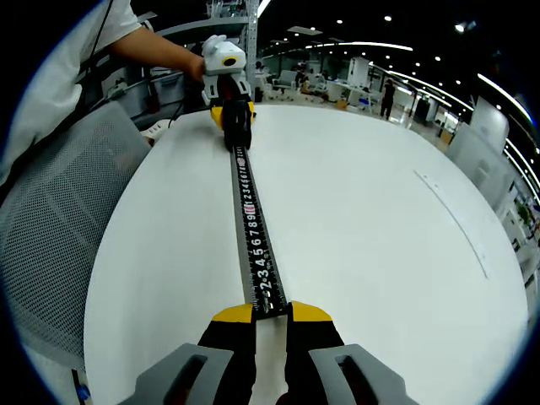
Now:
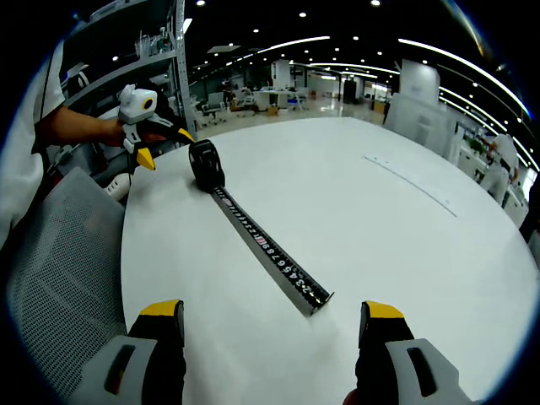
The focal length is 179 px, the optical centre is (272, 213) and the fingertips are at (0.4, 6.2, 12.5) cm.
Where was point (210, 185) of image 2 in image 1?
[233, 142]
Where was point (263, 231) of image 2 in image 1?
[258, 200]
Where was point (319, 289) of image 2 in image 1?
[279, 292]
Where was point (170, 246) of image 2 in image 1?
[167, 192]
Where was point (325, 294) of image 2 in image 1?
[282, 302]
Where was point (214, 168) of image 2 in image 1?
[242, 126]
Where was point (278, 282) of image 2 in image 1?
[241, 262]
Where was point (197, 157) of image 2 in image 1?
[227, 110]
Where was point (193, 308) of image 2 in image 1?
[155, 263]
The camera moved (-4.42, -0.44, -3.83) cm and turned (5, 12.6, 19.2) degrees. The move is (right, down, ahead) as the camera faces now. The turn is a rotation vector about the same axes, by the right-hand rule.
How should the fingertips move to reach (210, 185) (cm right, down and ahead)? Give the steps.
Match in image 1: (233, 142)
Lens distortion: small
With the camera's turn undone = (233, 142) rotated by (-5, -12.6, -19.2) degrees = (171, 178)
Disparity in x = 171 - 210 = -39 px
Pixels from centre = 171 - 272 = -101 px
Depth = (focal length × move right - pixels from centre × move ahead) / disparity = (179 × (-4.42) - (-101) × (-3.83)) / (-39) = (-791.18 - 386.83) / (-39) = -1178.01 / (-39) = 30.2 cm
Right of the camera ≈ -11.1 cm
Down from the camera ≈ -5.1 cm
Offset = (right, down, depth) - fingertips = (-11.1, -5.1, 30.2) - (0.4, 6.2, 12.5) = (-11.5, -11.3, 17.7) cm
Between the fingers? no
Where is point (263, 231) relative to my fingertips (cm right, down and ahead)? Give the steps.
Match in image 1: (258, 200)
Lens distortion: small
With the camera's turn undone = (258, 200) rotated by (-5, -12.6, -19.2) degrees = (217, 227)
Disparity in x = 217 - 263 = -46 px
Pixels from centre = 217 - 272 = -55 px
Depth = (focal length × move right - pixels from centre × move ahead) / disparity = (179 × (-4.42) - (-55) × (-3.83)) / (-46) = (-791.18 - 210.65) / (-46) = -1001.83 / (-46) = 21.8 cm
Right of the camera = (x - centre x) × depth / focal length = (263 - 272) × 21.8 / 179 = -1.1 cm
Down from the camera = (y - centre y) × depth / focal length = (231 - 213) × 21.8 / 179 = 2.2 cm
Offset = (right, down, depth) - fingertips = (-1.1, 2.2, 21.8) - (0.4, 6.2, 12.5) = (-1.5, -4.0, 9.3) cm
Between the fingers? no
